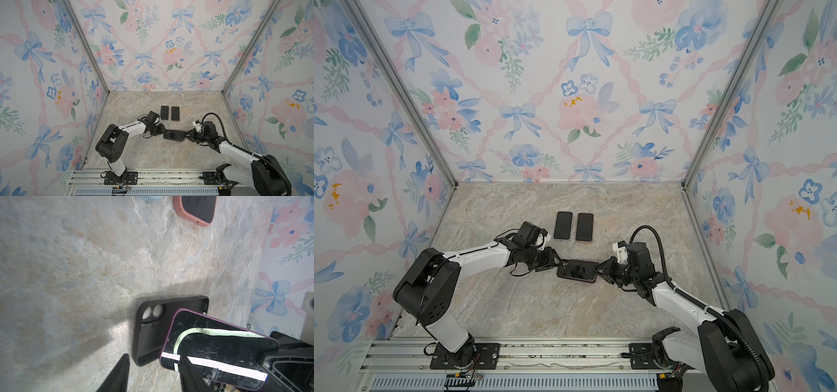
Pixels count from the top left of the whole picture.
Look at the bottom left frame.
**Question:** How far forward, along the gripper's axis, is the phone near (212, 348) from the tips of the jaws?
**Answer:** 1.1 inches

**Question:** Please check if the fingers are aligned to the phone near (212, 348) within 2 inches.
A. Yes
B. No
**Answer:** B.

